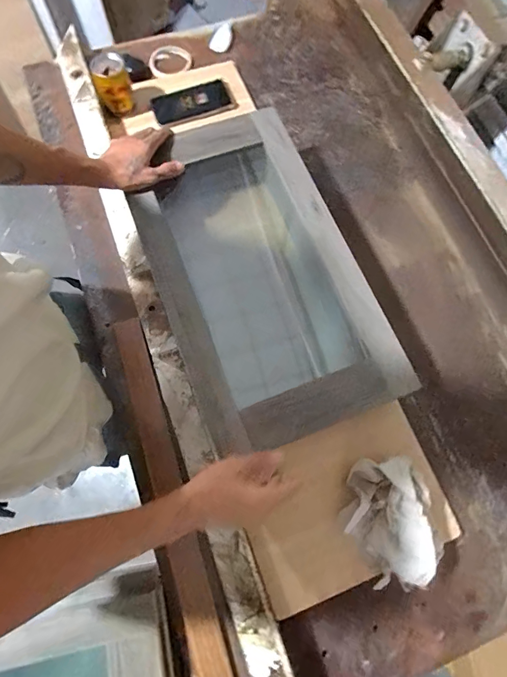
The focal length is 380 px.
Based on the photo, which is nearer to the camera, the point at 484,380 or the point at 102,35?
the point at 484,380

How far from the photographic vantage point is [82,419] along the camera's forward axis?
493 millimetres

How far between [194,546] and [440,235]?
0.70m

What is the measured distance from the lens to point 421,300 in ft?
2.31

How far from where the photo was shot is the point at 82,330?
0.66m

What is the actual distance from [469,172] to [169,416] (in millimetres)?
732

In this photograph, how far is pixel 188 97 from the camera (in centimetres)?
78.8

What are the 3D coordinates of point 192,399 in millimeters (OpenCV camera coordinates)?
(-99, 99, 613)

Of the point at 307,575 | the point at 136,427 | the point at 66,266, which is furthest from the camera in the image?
the point at 66,266

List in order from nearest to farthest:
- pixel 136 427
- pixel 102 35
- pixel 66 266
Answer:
pixel 136 427
pixel 66 266
pixel 102 35

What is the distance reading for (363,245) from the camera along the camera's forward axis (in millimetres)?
736

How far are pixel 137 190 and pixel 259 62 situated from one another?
20.87 inches

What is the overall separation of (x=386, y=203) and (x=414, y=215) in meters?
0.06

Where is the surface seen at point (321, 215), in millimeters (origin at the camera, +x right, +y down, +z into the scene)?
(109, -197, 602)

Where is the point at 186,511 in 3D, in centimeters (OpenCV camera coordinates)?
(-7.1, 18.5, 40.1)

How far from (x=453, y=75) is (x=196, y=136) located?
659 mm

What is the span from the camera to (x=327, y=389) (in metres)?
0.50

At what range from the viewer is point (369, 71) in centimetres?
84.7

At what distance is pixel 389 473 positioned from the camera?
1.734 ft

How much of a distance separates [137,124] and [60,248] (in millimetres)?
303

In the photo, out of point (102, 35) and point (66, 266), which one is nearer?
point (66, 266)

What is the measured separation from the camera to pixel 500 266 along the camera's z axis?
702mm
